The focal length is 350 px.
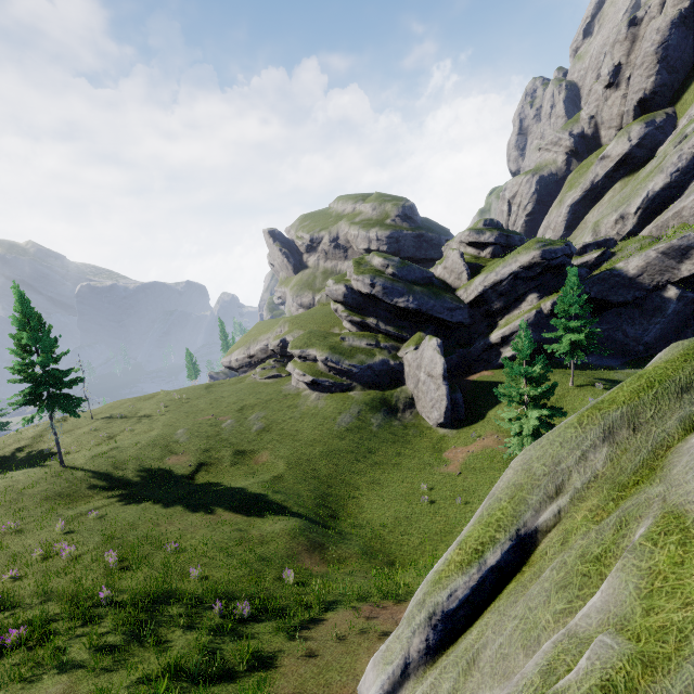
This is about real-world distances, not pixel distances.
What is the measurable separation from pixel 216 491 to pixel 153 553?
7.31m

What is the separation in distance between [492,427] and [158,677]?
1117 inches

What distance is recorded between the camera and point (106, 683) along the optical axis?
10.0 metres

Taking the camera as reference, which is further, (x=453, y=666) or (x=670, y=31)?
(x=670, y=31)

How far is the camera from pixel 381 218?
67812 mm

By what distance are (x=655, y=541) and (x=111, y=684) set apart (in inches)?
556

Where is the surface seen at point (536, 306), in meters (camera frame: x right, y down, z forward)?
(19.63, -4.22, 36.00)

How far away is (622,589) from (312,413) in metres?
35.3

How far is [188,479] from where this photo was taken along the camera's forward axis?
2852cm

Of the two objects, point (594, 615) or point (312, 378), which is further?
point (312, 378)

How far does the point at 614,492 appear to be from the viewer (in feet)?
13.3

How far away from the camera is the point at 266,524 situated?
22094 millimetres

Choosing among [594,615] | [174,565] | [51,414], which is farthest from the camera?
[51,414]

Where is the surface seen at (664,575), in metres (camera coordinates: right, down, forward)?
(2.74, 1.97, 3.00)

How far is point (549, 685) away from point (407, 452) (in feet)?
98.4

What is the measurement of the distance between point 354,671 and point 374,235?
61.3 metres

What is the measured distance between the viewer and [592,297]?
38000mm

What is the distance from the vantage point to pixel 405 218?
67000mm

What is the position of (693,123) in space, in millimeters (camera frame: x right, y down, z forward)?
(43151, -27890, 43219)

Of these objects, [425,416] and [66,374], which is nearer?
[66,374]

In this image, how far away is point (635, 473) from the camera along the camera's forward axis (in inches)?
161

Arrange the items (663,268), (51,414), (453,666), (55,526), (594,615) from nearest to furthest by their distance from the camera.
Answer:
1. (594,615)
2. (453,666)
3. (55,526)
4. (51,414)
5. (663,268)

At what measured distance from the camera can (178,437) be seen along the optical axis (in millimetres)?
34969
